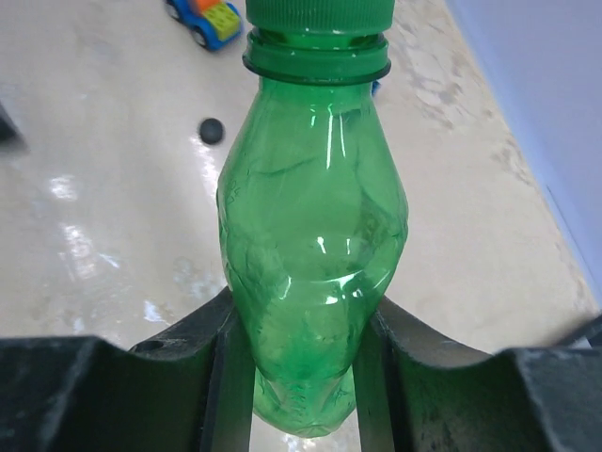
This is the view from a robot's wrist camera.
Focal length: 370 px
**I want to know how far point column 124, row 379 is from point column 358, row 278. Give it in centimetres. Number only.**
6.0

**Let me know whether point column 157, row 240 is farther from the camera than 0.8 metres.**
No.

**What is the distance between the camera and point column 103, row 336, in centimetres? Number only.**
36.7

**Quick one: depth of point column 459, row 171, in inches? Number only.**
20.6

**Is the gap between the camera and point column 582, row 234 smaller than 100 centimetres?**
Yes.

